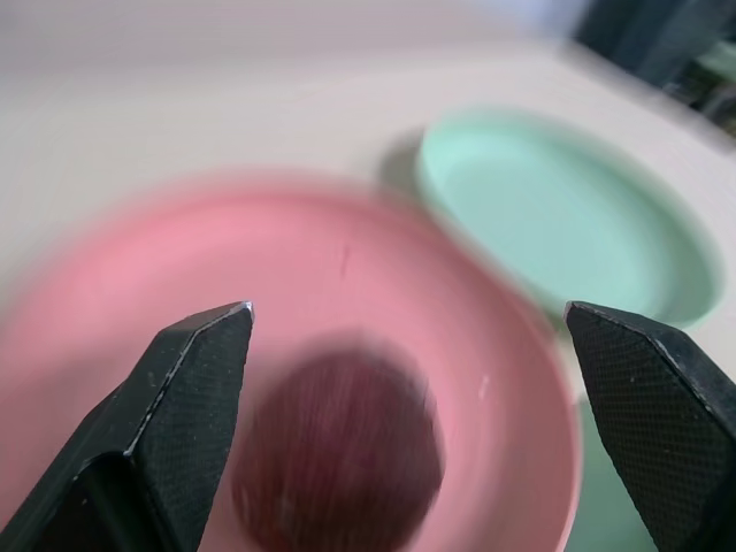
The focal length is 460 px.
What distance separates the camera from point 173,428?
65 millimetres

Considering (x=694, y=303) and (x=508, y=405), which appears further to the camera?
(x=694, y=303)

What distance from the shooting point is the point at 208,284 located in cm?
18.5

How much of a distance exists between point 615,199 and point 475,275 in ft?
0.577

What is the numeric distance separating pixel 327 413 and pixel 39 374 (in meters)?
0.094

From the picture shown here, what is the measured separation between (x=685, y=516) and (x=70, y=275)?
17.7cm

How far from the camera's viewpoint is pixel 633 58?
0.891 metres

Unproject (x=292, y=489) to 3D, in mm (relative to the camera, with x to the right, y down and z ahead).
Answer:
(-17, 48, 101)

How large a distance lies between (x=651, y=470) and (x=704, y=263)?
24.6 cm

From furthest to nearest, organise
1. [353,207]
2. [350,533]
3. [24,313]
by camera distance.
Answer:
[353,207] → [24,313] → [350,533]

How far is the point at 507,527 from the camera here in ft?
0.457

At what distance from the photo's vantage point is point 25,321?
0.139m

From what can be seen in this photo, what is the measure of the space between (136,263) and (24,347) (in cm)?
4.8

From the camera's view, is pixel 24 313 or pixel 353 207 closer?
pixel 24 313

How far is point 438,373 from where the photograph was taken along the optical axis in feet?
0.605

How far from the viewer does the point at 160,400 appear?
0.062 metres

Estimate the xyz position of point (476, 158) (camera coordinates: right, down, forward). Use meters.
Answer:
(0.074, -0.082, 0.310)

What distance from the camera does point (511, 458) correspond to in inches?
6.24

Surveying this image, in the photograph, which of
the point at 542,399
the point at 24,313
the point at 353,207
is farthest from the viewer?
the point at 353,207

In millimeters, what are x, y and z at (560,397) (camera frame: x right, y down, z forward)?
(70, 44, 166)

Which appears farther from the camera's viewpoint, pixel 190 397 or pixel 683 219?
pixel 683 219

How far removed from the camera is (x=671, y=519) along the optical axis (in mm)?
69
